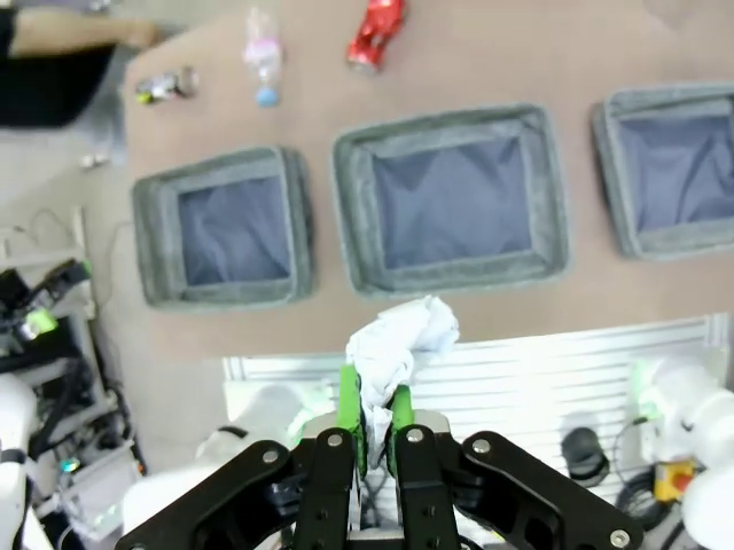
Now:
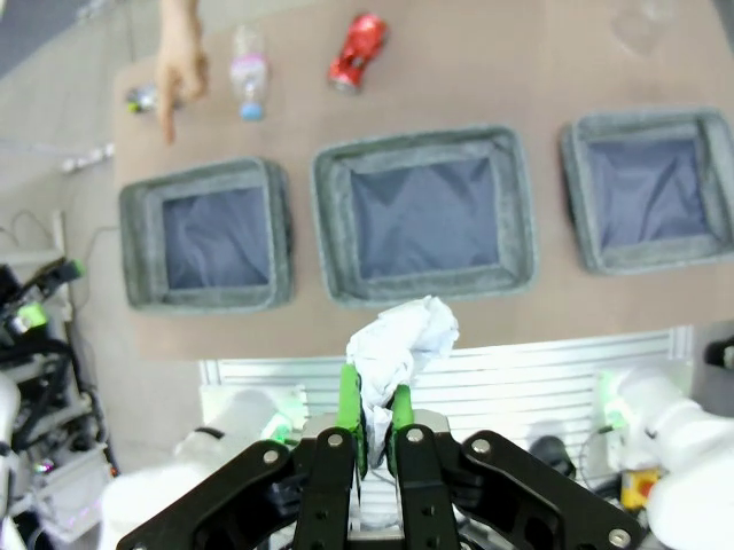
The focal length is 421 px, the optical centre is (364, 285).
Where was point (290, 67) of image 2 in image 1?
[304, 50]
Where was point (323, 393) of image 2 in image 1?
hidden
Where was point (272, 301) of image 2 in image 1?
[293, 296]
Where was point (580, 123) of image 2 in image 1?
[612, 99]
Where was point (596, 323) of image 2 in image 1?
[633, 311]
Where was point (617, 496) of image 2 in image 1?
[651, 489]
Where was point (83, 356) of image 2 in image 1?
[107, 354]
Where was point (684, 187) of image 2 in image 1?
[720, 166]
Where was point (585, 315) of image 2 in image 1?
[621, 303]
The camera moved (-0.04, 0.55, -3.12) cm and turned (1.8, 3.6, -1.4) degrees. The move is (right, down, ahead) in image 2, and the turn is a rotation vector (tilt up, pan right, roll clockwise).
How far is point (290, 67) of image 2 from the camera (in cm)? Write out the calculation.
Match in image 1: (304, 50)
Lens distortion: too large to triangulate
Estimated depth: about 61.9 cm
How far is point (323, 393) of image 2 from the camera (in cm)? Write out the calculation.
Match in image 1: hidden, so can't triangulate
Estimated depth: about 81.8 cm
